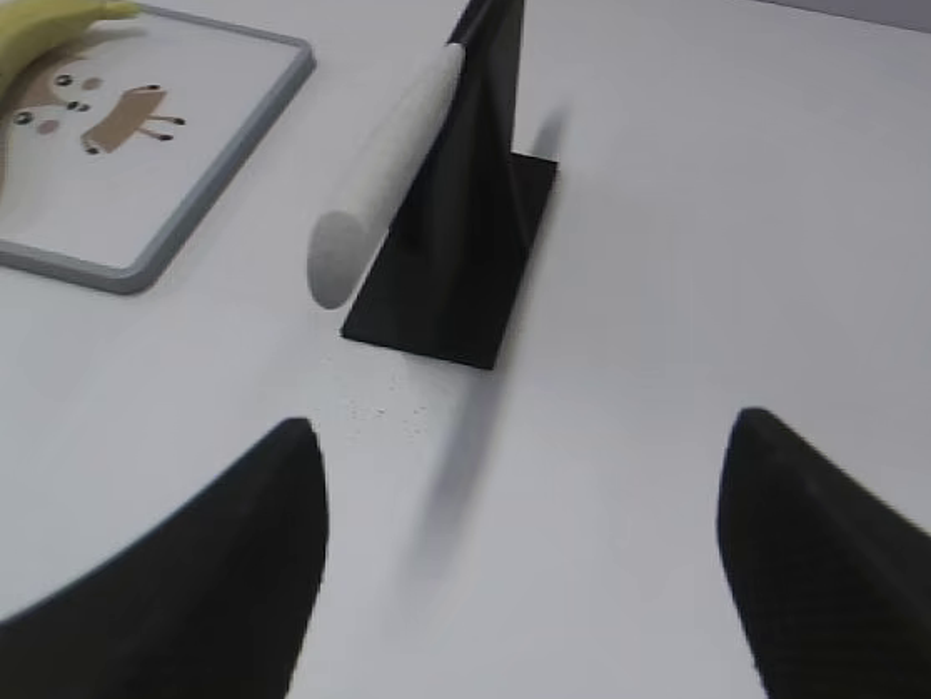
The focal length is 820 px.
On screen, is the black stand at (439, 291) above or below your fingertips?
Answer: above
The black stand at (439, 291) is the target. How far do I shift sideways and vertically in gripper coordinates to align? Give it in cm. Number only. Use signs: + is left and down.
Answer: [3.7, 7.6]
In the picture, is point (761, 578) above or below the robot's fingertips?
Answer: below
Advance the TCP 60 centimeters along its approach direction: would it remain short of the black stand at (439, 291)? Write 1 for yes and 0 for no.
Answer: 0
